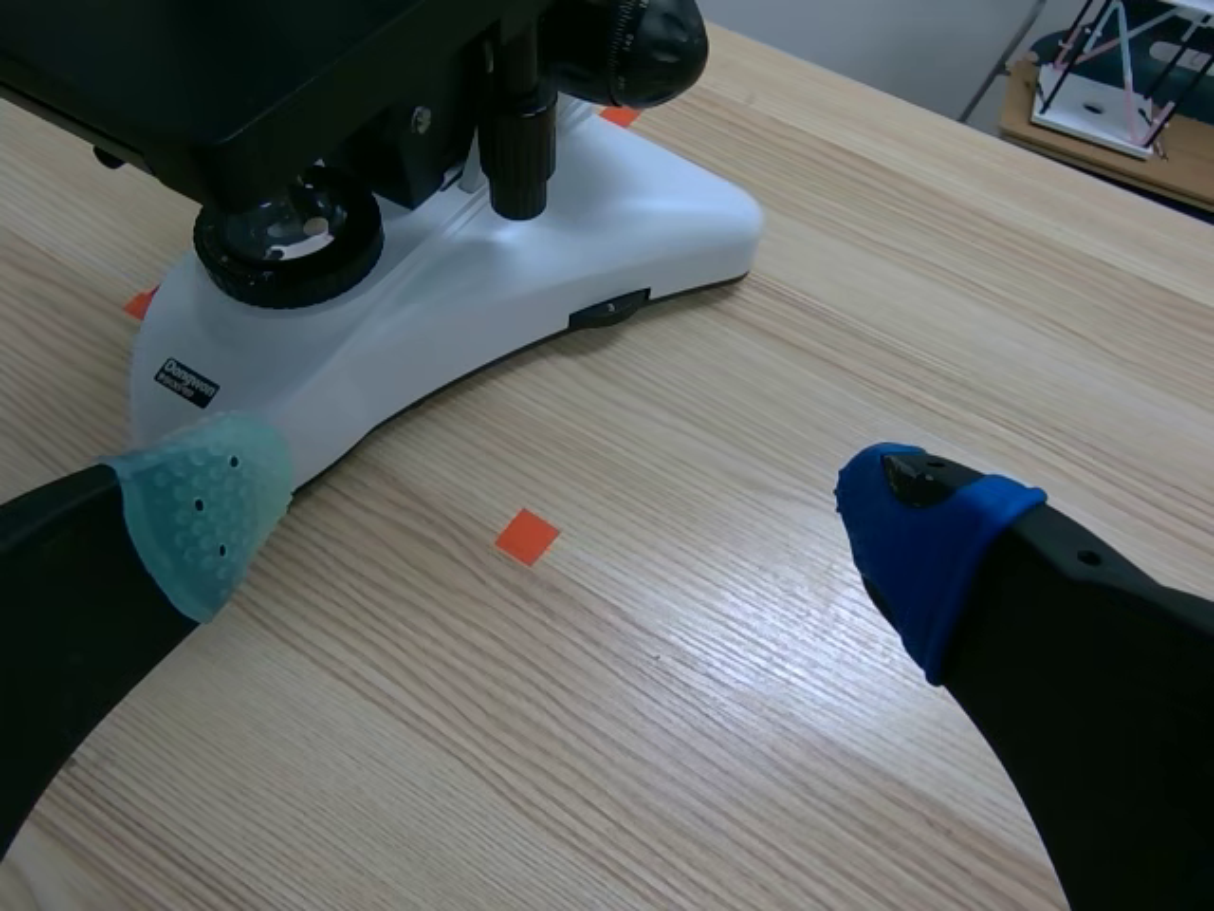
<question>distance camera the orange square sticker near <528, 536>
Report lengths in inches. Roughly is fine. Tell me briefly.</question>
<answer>Somewhere near 12 inches.</answer>
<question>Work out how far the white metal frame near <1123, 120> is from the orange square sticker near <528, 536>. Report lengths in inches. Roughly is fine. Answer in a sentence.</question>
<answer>The distance is about 43 inches.</answer>
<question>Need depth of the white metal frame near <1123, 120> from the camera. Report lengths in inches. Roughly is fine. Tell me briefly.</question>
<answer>Maybe 38 inches.</answer>
